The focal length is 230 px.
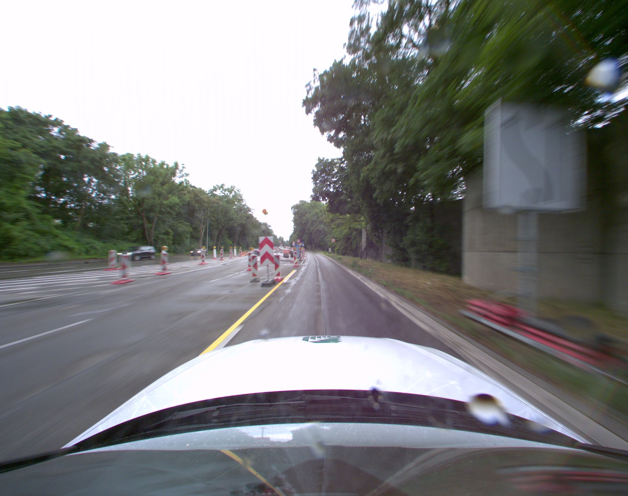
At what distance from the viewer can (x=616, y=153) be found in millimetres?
5006

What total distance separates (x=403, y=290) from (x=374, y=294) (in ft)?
3.35

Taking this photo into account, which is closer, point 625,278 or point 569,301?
point 625,278

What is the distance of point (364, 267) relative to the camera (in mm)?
15104

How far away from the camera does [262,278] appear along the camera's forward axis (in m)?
11.5

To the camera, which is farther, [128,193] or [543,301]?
[128,193]

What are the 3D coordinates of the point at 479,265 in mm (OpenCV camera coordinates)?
(5403, 612, 7860)

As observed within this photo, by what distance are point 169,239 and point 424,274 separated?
40972mm

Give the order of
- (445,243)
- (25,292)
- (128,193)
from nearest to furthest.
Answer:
(25,292), (445,243), (128,193)

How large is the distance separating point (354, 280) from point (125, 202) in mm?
33594

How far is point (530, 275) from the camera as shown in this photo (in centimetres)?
648

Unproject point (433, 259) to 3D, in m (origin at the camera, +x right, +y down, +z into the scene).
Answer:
(6.17, 0.68, 12.56)

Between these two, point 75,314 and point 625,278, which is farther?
point 75,314

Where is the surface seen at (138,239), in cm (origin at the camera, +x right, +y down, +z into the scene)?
(-2633, -105, 3436)

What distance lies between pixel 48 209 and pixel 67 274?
21686 mm

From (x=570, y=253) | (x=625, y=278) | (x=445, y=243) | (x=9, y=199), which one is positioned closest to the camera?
(x=625, y=278)

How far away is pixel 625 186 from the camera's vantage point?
4.72 metres

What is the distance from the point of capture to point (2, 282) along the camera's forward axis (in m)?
9.98

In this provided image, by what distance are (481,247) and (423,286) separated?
7.47 feet

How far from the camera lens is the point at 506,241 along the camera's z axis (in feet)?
22.9

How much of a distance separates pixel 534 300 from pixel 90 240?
122ft

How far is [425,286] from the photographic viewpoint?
794 cm

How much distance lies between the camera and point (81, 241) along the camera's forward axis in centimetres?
2597
